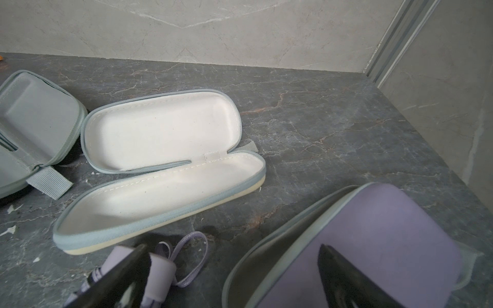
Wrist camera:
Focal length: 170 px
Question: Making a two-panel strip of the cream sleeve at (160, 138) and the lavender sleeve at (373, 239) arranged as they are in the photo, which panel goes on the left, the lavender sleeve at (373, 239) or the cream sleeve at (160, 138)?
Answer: the cream sleeve

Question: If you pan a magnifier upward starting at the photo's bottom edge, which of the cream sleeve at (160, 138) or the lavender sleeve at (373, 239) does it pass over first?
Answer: the lavender sleeve

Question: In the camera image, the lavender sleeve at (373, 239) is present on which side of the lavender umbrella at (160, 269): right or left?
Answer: right

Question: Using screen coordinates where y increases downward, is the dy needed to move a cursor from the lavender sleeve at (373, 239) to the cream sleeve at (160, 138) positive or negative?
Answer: negative

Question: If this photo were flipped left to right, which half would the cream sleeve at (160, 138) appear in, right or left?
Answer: right

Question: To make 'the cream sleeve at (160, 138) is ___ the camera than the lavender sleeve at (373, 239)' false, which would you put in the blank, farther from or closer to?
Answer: closer to

